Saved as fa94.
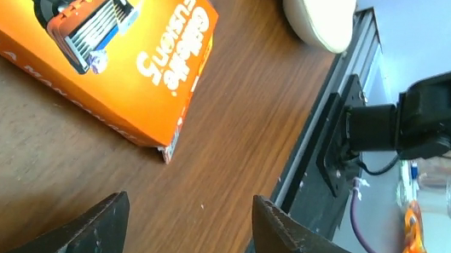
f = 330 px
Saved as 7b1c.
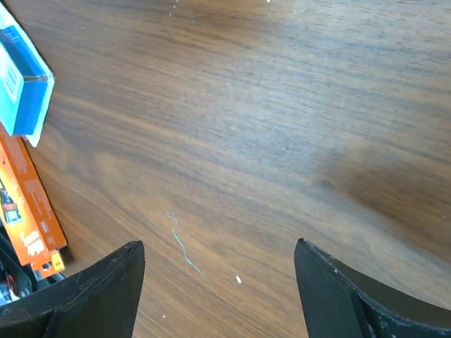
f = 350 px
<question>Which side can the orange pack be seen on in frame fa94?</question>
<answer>Left</answer>
